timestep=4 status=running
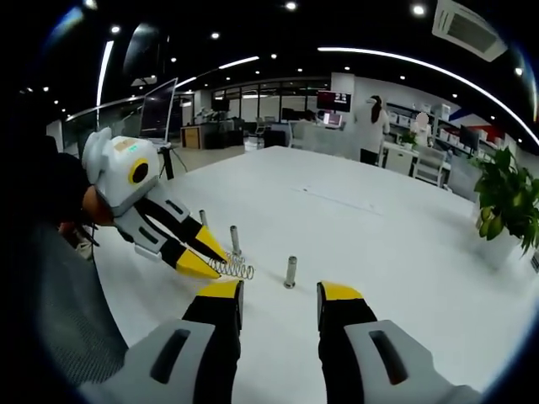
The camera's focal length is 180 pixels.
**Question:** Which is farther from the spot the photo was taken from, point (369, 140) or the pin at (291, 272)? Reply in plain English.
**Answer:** It would be point (369, 140).

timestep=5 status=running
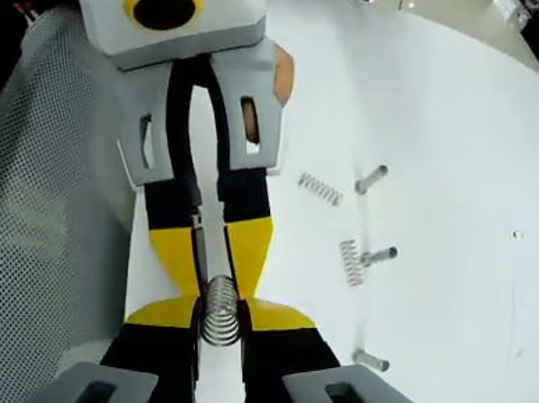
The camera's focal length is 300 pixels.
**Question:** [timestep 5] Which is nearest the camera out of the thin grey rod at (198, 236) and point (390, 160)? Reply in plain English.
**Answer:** The thin grey rod at (198, 236), I think.

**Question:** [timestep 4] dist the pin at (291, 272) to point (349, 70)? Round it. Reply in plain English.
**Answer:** Close to 241 inches.

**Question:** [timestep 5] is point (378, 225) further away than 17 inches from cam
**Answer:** No

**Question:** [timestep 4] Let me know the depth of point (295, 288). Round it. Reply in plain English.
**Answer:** 10 inches or so.

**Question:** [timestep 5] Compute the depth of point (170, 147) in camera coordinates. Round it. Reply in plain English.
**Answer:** Its depth is about 5 inches.

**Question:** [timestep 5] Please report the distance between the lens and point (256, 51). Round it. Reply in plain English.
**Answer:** Its depth is about 5 inches.

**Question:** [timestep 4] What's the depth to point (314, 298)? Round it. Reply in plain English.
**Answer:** 9 inches from the camera.

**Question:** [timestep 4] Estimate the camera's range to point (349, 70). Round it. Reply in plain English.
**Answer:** Roughly 157 inches from the viewpoint.

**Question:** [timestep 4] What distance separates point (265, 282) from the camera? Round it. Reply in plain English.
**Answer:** It's about 10 inches away.

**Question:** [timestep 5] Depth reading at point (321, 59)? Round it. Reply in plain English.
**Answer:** 16 inches.

